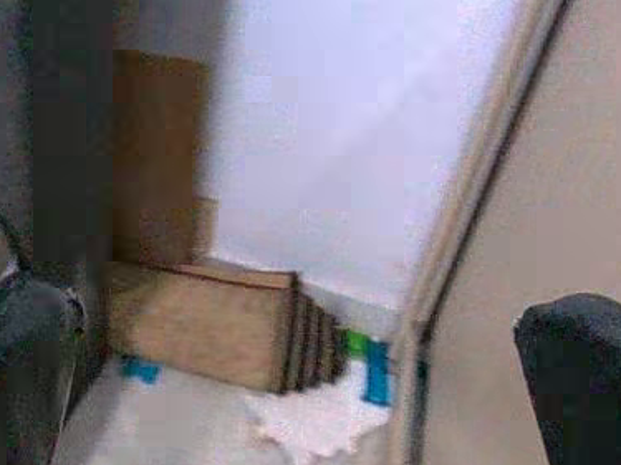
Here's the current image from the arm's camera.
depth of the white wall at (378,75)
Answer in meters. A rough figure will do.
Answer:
0.92 meters or so.
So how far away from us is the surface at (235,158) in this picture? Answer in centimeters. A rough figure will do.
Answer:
Roughly 101 centimeters from the viewpoint.
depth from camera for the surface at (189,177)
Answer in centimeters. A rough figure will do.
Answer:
That's 102 centimeters.
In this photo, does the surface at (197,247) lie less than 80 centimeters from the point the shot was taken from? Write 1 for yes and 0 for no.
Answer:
0
